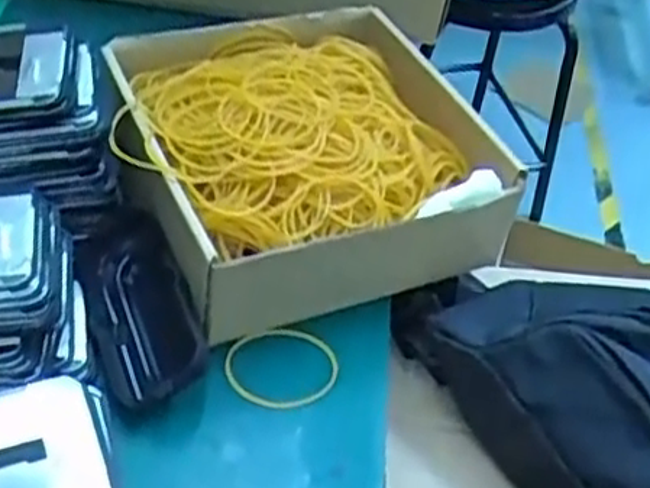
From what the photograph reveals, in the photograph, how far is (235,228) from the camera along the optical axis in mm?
472

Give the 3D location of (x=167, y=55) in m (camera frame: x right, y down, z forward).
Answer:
(-0.098, -0.117, 0.564)

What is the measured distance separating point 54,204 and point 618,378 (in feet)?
1.01

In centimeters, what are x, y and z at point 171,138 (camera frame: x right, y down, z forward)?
(-8.3, -5.7, 49.1)

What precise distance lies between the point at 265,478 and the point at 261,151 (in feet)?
0.55

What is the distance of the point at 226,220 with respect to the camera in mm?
472

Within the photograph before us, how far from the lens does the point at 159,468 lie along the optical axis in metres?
0.43

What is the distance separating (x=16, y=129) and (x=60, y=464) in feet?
0.56

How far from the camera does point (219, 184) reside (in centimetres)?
48.8

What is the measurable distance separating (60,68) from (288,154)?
0.13m

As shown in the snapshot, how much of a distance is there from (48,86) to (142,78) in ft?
0.37

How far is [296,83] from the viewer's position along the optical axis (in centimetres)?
53.1

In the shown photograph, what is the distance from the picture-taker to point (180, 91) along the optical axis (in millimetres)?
535

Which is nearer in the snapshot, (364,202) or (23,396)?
(23,396)

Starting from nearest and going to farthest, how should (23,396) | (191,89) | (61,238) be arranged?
(23,396) < (61,238) < (191,89)

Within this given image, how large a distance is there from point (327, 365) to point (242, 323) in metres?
0.05

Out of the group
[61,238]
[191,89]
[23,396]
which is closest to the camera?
[23,396]

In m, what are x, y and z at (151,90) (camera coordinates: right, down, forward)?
(-0.105, -0.093, 0.550)

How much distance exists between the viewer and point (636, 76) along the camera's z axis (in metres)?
2.33

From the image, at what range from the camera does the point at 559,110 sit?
1745 mm

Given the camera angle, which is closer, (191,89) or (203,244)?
(203,244)

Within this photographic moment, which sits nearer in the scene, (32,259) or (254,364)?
(32,259)

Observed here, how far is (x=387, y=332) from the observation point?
531mm
